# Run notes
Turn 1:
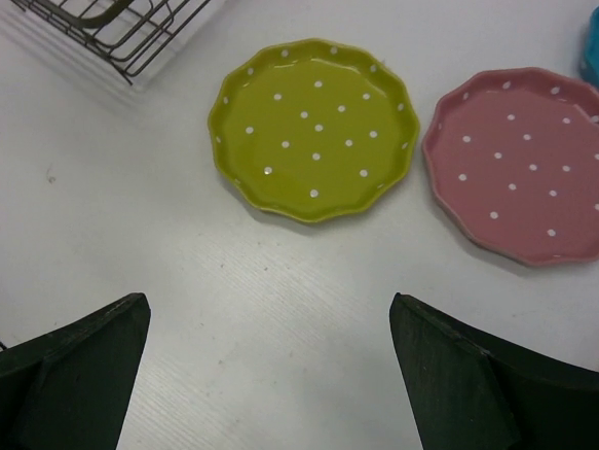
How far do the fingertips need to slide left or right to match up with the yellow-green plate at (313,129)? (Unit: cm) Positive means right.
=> 4.3
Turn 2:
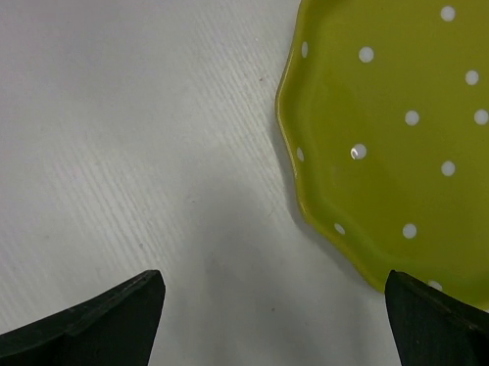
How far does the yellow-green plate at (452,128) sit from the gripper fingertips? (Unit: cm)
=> 12.3
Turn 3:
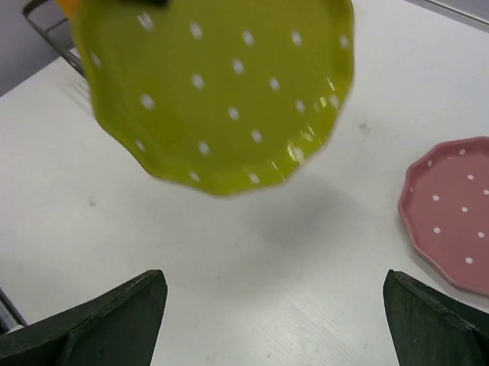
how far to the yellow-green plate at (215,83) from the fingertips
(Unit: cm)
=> 16.6
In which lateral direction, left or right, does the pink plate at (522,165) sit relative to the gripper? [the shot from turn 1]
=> right
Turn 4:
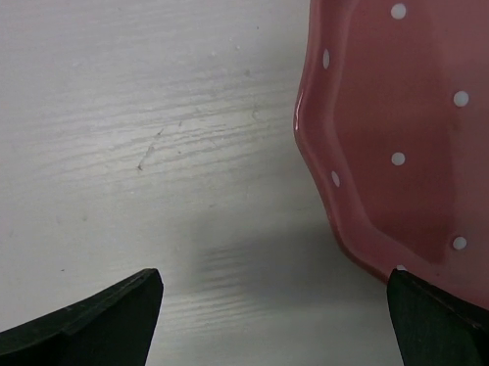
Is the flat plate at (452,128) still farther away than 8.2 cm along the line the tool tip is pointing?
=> No
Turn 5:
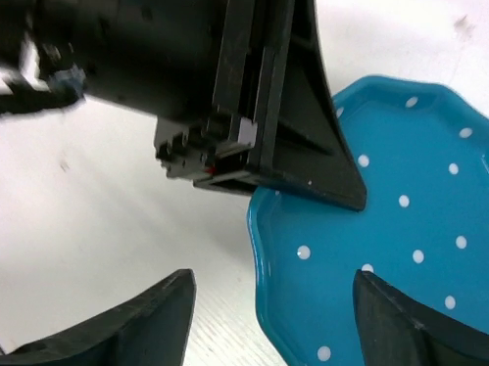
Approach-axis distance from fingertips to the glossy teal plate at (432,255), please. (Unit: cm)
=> 4.7
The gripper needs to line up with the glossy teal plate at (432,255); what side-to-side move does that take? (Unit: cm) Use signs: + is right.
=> 9.0
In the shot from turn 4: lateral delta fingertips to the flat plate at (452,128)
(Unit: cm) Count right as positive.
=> 7.4
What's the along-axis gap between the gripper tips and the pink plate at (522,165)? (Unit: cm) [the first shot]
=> 21.6
